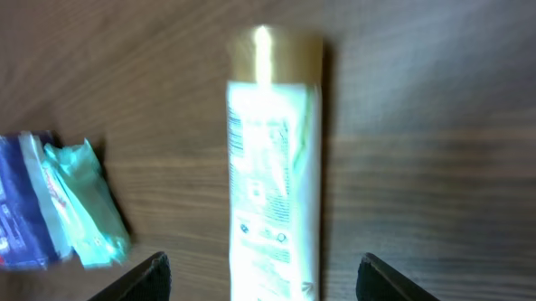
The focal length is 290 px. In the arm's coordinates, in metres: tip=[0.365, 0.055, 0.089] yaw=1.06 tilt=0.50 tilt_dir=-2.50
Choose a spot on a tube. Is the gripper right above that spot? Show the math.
Tube: pixel (274, 89)
Where the gripper would land: (333, 186)
Offset right in the picture ≈ -0.023 m
Offset up in the picture ≈ 0.058 m
Picture right, in the arm's axes = (cos(yaw), sin(yaw)) = (cos(1.06), sin(1.06)) = (0.489, 0.872)
Picture up, in the arm's axes = (-sin(yaw), cos(yaw)) = (-0.872, 0.489)
Move = offset right × picture right + offset up × picture up = -0.023 × (0.489, 0.872) + 0.058 × (-0.872, 0.489) = (-0.062, 0.008) m
Target = tip + move = (0.365, 0.055) + (-0.062, 0.008) = (0.303, 0.063) m
Distance to move = √((-0.062)² + 0.008²) = 0.063 m
Lined up (within 0.02 m)? 0.063 ≥ 0.02, so no
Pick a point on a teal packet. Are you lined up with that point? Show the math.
Teal packet: pixel (97, 234)
Where the gripper would land: (333, 186)
Offset right in the picture ≈ -0.203 m
Offset up in the picture ≈ -0.069 m
Picture right, in the arm's axes = (cos(yaw), sin(yaw)) = (cos(1.06), sin(1.06)) = (0.489, 0.872)
Picture up, in the arm's axes = (-sin(yaw), cos(yaw)) = (-0.872, 0.489)
Move = offset right × picture right + offset up × picture up = -0.203 × (0.489, 0.872) + (-0.069) × (-0.872, 0.489) = (-0.039, -0.211) m
Target = tip + move = (0.365, 0.055) + (-0.039, -0.211) = (0.326, -0.156) m
Distance to move = √((-0.039)² + (-0.211)²) = 0.215 m
Lined up (within 0.02 m)? 0.215 ≥ 0.02, so no
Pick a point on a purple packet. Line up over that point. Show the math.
Purple packet: pixel (21, 234)
Where the gripper would land: (333, 186)
Offset right in the picture ≈ -0.281 m
Offset up in the picture ≈ -0.076 m
Picture right, in the arm's axes = (cos(yaw), sin(yaw)) = (cos(1.06), sin(1.06)) = (0.489, 0.872)
Picture up, in the arm's axes = (-sin(yaw), cos(yaw)) = (-0.872, 0.489)
Move = offset right × picture right + offset up × picture up = -0.281 × (0.489, 0.872) + (-0.076) × (-0.872, 0.489) = (-0.071, -0.282) m
Target = tip + move = (0.365, 0.055) + (-0.071, -0.282) = (0.294, -0.227) m
Distance to move = √((-0.071)² + (-0.282)²) = 0.291 m
Lined up before moving (within 0.02 m)? 0.291 ≥ 0.02, so no
